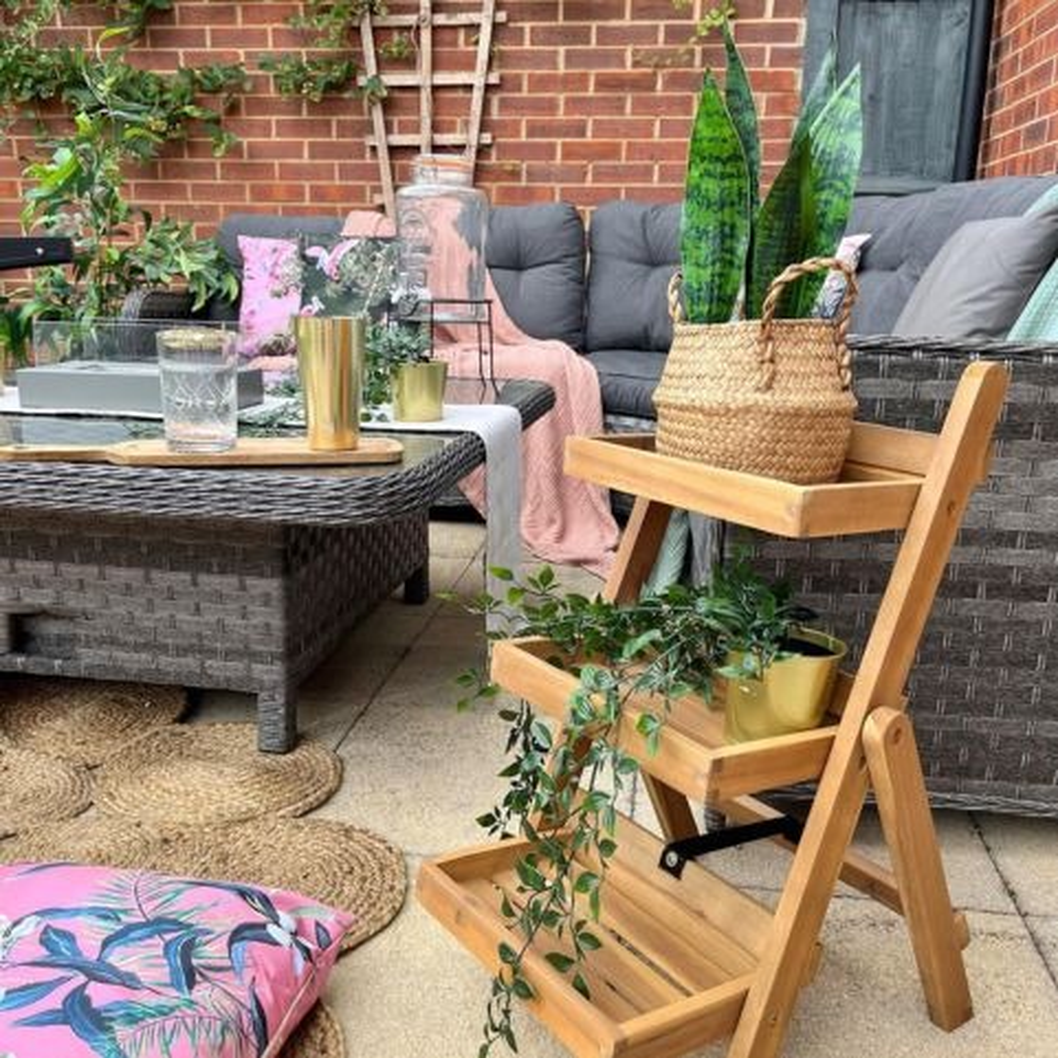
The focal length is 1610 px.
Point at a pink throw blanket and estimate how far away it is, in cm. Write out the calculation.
Location: (542, 445)
Opposite edges: (379, 216), (608, 568)
Size in pixels = √((608 - 379)² + (568 - 216)²) = 420 px
Physical size ≈ 98.3 cm
Depth = focal length · physical size / size in pixels = 1610 · 98.3 / 420 = 376.8 cm
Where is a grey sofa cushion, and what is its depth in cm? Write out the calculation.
Location: (632, 276)
Opposite edges: (623, 348), (638, 203)
Size in pixels = √((638 - 623)² + (348 - 203)²) = 146 px
Physical size ≈ 38.6 cm
Depth = focal length · physical size / size in pixels = 1610 · 38.6 / 146 = 425.7 cm
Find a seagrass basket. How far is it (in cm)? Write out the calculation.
Location: (762, 388)
Opposite edges: (658, 430), (847, 353)
Size in pixels = √((847 - 658)² + (430 - 353)²) = 204 px
Physical size ≈ 25.3 cm
Depth = focal length · physical size / size in pixels = 1610 · 25.3 / 204 = 199.7 cm
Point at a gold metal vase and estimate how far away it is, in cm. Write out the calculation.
Location: (331, 379)
Opposite edges: (328, 317), (335, 449)
Size in pixels = √((335 - 328)² + (449 - 317)²) = 132 px
Physical size ≈ 20.1 cm
Depth = focal length · physical size / size in pixels = 1610 · 20.1 / 132 = 245.2 cm
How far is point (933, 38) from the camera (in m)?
4.520
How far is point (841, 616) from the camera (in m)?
2.340
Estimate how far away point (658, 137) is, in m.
4.619
